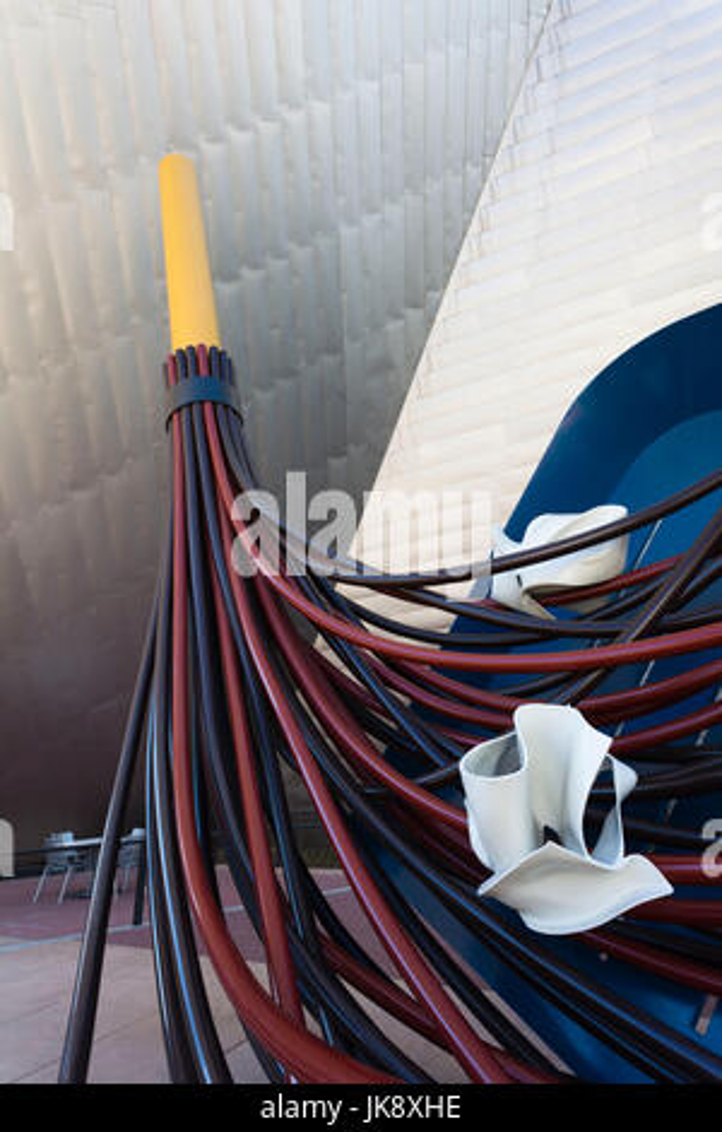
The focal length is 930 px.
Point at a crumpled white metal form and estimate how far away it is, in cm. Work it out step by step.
Position in the image: (545, 810)
Opposite edges: (516, 711), (590, 928)
Apparent size = sqrt((590 - 516)^2 + (928 - 711)^2) = 229 px
True size: about 121.3 cm
Distance = focal length * true size / apparent size = 930 * 121.3 / 229 = 492.6 cm
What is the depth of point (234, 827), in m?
6.194
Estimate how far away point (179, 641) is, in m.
7.062
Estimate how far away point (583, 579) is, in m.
7.189
